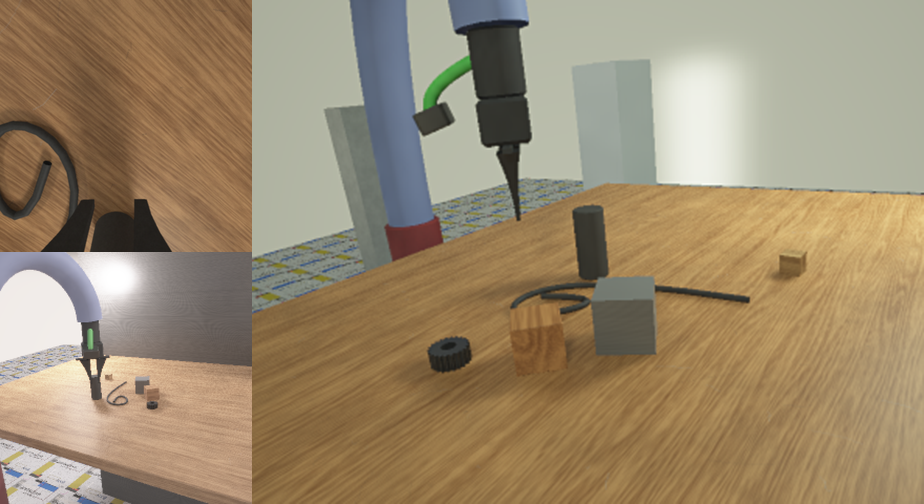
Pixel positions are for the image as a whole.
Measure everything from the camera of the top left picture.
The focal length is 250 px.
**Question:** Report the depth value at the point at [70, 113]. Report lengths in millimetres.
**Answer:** 184mm or so.

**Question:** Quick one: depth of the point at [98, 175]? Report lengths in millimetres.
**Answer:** Looks like 198mm.

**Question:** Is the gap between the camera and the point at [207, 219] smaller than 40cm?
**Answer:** yes

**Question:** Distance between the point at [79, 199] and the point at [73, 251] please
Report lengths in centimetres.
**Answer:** Best guess: 12.4cm.

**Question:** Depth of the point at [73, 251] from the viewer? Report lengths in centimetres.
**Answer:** The depth is 8.4cm.

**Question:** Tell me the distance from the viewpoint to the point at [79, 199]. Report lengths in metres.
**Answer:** The camera is 0.205m from the point at [79, 199].

